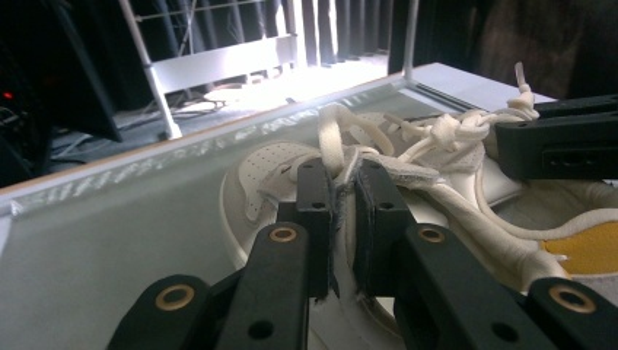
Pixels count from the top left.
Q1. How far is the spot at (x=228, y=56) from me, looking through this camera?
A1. around 1565mm

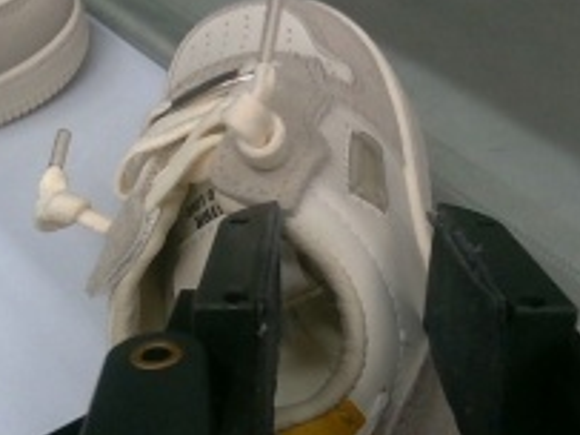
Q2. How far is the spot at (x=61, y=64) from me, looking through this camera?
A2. around 219mm

